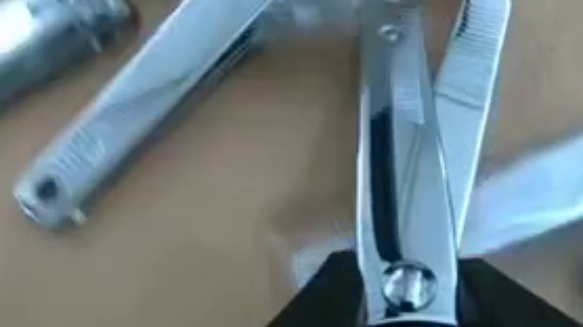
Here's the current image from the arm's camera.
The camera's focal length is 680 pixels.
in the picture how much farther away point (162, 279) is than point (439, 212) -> 29 millimeters
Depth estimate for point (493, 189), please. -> 132 millimeters
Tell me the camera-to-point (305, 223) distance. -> 138 millimeters
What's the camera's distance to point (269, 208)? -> 140 millimeters
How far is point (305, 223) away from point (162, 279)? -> 30 millimeters
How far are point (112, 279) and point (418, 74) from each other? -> 72 millimeters
